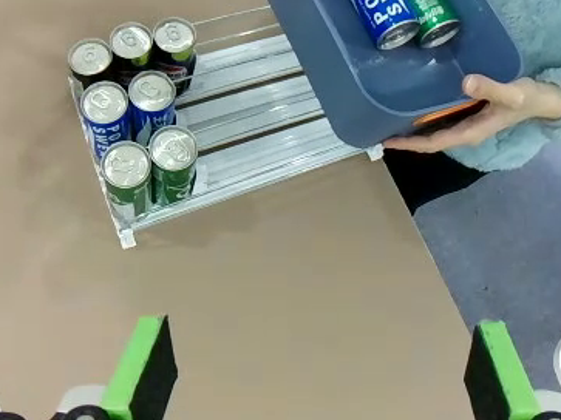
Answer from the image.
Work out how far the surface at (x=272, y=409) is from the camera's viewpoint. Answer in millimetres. 646 millimetres
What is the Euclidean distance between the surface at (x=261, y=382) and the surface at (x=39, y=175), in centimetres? 38.4 centimetres
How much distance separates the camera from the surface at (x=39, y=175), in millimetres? 679 millimetres
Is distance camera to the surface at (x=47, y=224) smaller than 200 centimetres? yes
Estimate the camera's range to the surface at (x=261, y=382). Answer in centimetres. 65.3 centimetres
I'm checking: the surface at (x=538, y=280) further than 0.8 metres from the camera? yes
